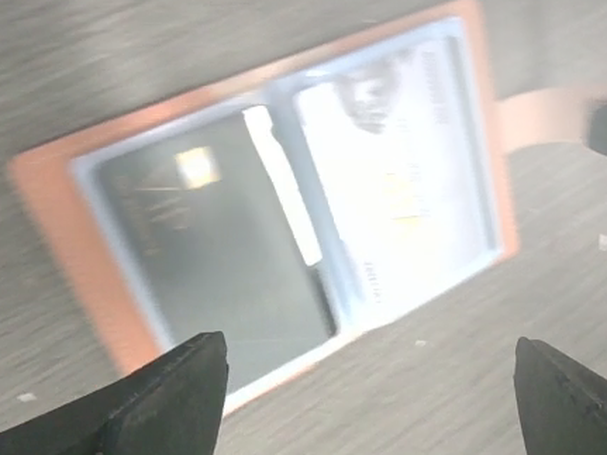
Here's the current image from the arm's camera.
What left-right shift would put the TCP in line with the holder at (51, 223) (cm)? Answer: I need to move sideways to line up with the holder at (51, 223), and the move is 8.7 cm to the left.
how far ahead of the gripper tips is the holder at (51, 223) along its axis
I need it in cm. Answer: Ignoring sideways offset, the holder at (51, 223) is ahead of the fingertips along the gripper's pointing direction by 3.7 cm.
